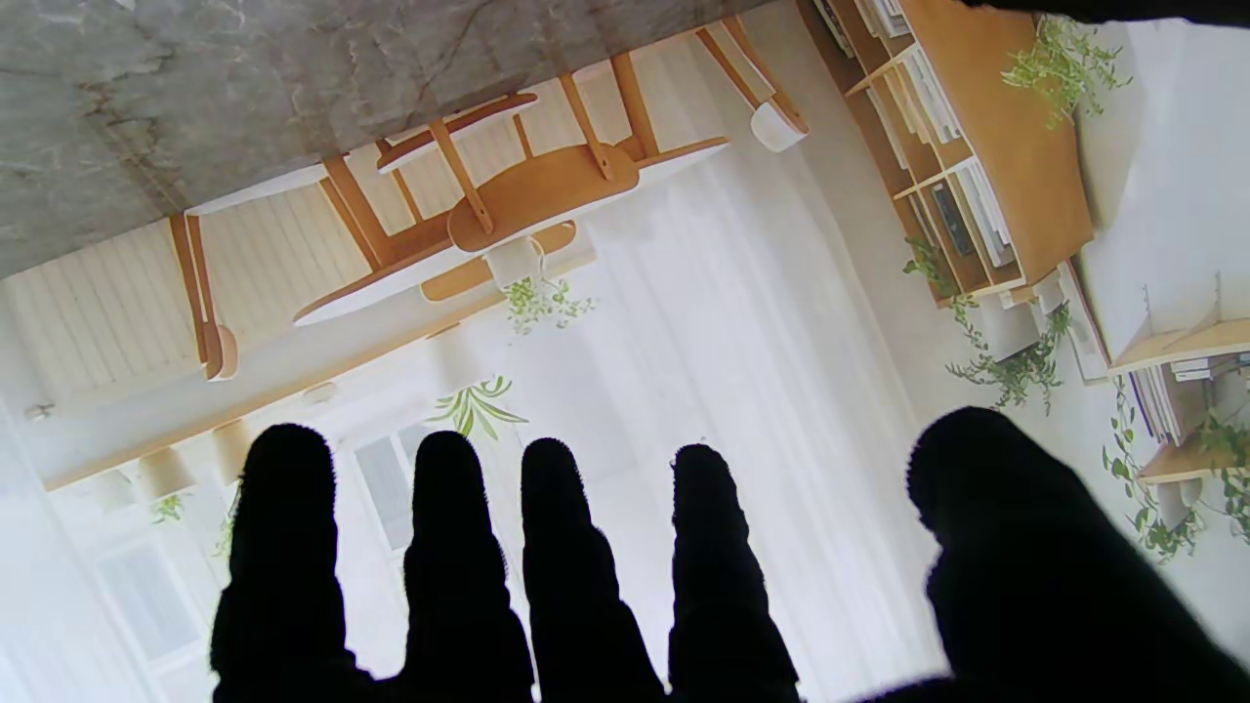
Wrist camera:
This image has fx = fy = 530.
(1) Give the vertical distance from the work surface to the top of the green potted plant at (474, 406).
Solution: 0.256 m
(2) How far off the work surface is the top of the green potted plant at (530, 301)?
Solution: 0.198 m
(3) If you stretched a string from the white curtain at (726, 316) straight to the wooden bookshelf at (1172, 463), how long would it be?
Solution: 0.630 m
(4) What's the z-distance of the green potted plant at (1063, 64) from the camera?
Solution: 0.570 m
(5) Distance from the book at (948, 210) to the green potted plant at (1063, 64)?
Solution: 0.240 m
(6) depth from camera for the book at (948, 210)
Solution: 0.522 m
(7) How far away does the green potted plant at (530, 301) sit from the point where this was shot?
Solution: 0.465 m
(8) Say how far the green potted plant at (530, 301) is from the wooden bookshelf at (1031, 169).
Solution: 0.535 m
